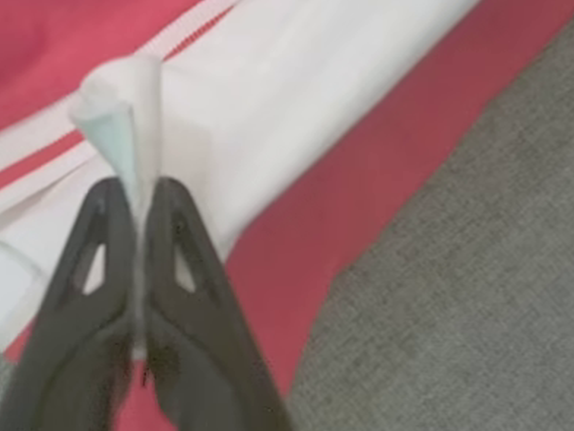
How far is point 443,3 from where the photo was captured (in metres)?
0.133

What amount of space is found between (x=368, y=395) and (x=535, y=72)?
0.097m

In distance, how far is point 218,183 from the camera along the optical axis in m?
0.114

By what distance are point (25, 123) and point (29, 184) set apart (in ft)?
0.047

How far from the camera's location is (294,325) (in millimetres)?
165

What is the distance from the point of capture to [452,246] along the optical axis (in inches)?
7.40

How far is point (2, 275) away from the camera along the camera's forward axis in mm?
151

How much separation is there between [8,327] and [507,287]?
0.119 meters

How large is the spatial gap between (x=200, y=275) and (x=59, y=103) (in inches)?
3.38

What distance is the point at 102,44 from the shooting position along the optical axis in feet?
0.526

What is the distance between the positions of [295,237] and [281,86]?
0.169 ft

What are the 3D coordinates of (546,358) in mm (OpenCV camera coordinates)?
(60, 33, 188)

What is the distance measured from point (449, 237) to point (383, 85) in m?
0.069

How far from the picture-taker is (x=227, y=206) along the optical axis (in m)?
0.113

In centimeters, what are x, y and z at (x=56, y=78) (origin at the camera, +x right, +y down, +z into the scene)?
(-5.3, -3.1, 15.6)

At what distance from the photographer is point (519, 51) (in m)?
0.200

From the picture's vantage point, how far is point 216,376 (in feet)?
0.244

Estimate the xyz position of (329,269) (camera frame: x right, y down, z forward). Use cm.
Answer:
(0.9, 1.2, 17.1)
